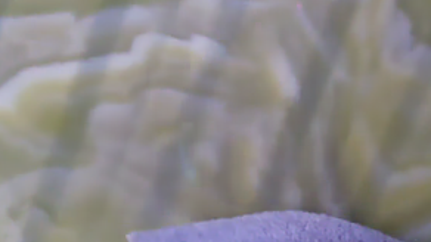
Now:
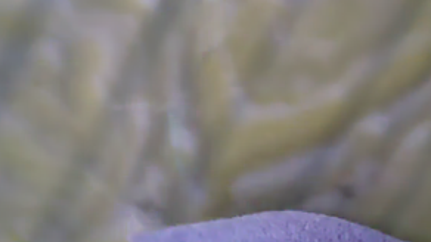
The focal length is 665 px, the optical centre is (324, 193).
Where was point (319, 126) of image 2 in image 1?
out of view
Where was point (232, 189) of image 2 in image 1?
out of view
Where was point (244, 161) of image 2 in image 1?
[391, 225]
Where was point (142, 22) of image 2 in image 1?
[287, 112]
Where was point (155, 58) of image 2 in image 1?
[301, 143]
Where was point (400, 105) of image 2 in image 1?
out of view
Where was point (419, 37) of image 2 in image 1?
out of view
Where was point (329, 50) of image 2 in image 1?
out of view
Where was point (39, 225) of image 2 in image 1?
out of view
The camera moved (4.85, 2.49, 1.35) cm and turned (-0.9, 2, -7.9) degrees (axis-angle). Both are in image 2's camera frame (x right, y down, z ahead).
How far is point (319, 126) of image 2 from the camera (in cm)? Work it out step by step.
Match in image 1: out of view, so can't triangulate
Depth ≈ 26.7 cm
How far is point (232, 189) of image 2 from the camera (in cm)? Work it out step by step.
Match in image 1: out of view, so can't triangulate
Depth ≈ 27.1 cm
